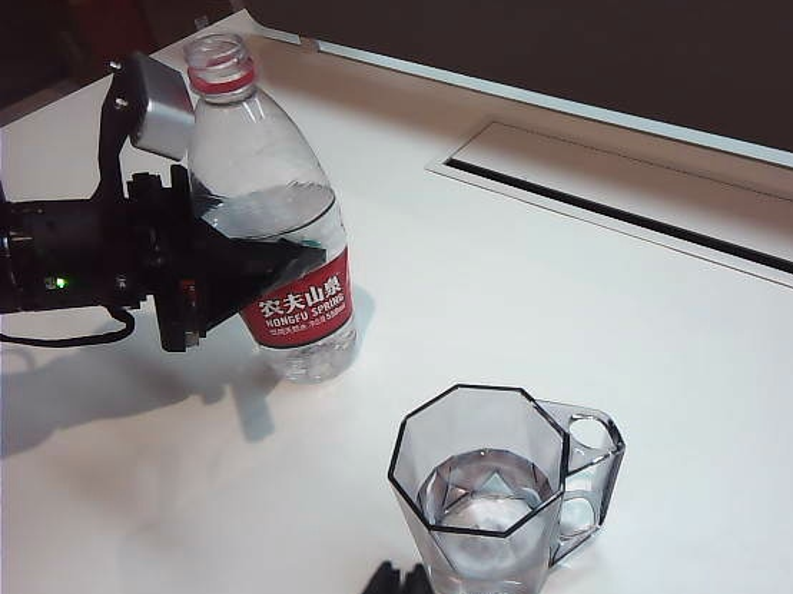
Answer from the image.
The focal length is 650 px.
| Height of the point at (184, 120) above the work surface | 8.2 inches |
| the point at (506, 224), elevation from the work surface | 0.0 inches |
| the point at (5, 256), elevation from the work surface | 6.5 inches |
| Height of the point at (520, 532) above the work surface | 3.9 inches |
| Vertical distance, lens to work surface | 13.8 inches |
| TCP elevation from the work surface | 10.1 inches |
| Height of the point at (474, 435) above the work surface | 2.8 inches |
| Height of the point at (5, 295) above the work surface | 5.8 inches |
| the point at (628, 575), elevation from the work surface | 0.0 inches |
